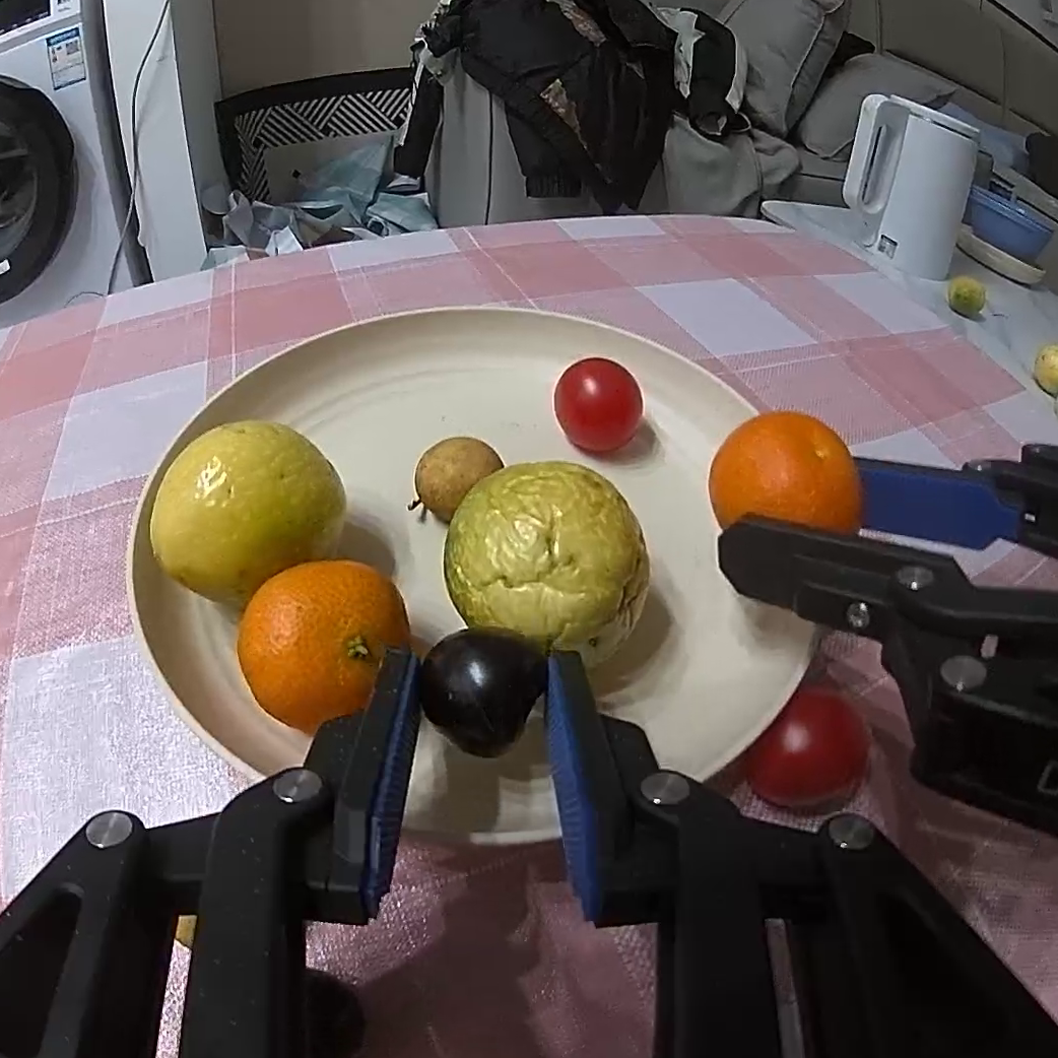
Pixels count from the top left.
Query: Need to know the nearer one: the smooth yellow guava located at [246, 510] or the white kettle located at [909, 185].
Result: The smooth yellow guava.
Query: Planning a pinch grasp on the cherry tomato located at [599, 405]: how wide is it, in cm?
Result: 3.9 centimetres.
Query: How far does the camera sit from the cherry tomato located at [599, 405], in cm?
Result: 23.5 centimetres.
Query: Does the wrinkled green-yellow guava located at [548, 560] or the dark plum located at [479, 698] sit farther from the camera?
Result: The wrinkled green-yellow guava.
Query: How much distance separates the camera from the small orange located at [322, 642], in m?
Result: 0.147 metres.
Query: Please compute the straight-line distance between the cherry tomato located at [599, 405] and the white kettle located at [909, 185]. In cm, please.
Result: 86.9 centimetres.
